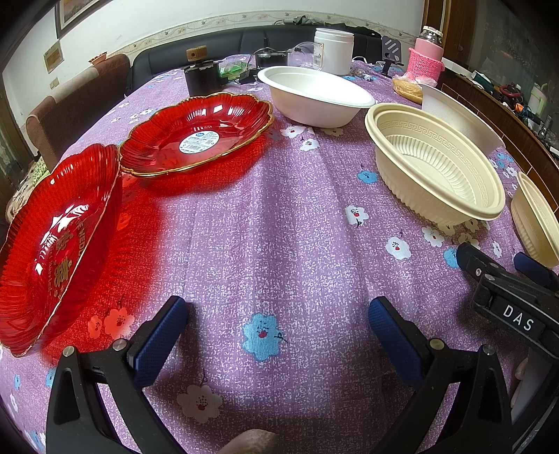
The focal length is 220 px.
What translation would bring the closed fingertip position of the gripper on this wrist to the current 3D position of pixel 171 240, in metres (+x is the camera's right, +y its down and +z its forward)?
(-0.072, -0.031, 0.002)

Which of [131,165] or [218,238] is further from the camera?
[131,165]

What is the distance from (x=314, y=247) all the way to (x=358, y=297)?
0.129 ft

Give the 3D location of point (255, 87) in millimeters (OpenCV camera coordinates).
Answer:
(-37, -241, 289)

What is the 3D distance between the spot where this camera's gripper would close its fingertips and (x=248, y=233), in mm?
40

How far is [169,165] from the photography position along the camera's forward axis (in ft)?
0.57

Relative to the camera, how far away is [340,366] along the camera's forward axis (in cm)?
9.0

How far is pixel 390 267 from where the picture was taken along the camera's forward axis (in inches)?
4.77

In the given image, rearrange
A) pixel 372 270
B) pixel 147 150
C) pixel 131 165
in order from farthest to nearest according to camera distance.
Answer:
pixel 147 150 → pixel 131 165 → pixel 372 270

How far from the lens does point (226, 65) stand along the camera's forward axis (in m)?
0.30

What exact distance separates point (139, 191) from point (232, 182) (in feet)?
0.29

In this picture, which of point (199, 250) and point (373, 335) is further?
point (199, 250)

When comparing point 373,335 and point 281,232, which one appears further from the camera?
point 281,232

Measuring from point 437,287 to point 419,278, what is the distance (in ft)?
0.05

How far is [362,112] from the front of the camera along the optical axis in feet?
0.78

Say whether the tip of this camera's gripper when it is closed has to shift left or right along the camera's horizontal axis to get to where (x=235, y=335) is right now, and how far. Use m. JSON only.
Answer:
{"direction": "left", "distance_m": 0.022}

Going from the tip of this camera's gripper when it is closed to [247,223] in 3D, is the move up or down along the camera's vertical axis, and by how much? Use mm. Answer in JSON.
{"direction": "up", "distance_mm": 42}

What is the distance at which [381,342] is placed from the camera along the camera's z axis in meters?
0.09

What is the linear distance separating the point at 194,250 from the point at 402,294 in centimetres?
13.2

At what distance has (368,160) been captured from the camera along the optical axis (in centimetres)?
17.9

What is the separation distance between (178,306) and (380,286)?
0.11 meters

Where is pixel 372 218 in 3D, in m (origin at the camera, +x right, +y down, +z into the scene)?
(0.067, -0.012, 0.142)

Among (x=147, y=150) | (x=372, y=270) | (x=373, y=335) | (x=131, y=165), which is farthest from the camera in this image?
(x=147, y=150)

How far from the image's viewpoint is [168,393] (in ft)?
0.26

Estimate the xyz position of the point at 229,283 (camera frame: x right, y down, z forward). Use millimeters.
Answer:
(-27, 27, 116)

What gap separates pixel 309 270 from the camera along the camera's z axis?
4.69 inches

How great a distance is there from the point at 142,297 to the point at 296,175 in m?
0.14
